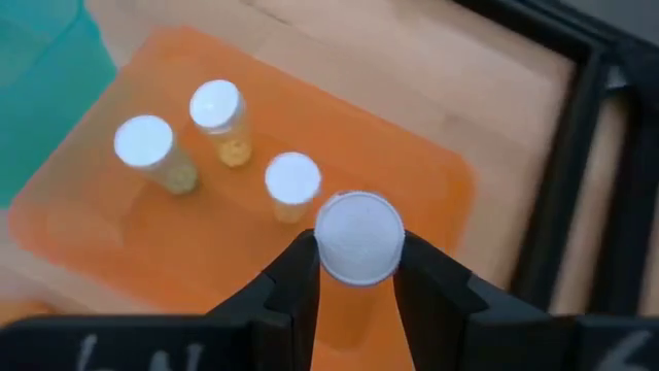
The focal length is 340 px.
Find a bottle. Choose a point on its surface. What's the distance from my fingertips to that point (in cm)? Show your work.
Where the fingertips would meet: at (359, 243), depth ≈ 10.9 cm
Bottle: at (216, 102), depth ≈ 16.2 cm
Ahead = object depth - fingertip depth = 16.2 - 10.9 = 5.3 cm
Right of the fingertips ≈ -6.4 cm
Down from the fingertips ≈ -5.9 cm
Total distance = √(ahead² + right² + down²) = √(5.3² + (-6.4)² + (-5.9)²) = 10.2 cm
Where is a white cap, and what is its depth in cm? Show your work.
Position in the image: (360, 231)
Opposite edges: (359, 192), (359, 285)
Span in pixels = 285 - 192 = 93 px
Actual span ≈ 2.5 cm
Depth = focal length · actual span / span in pixels = 340 · 2.5 / 93 = 9.1 cm
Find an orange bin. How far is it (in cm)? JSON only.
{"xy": [175, 248], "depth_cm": 20.3}
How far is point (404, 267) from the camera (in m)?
0.089
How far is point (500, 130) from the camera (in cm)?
25.2
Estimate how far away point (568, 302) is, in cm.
21.8
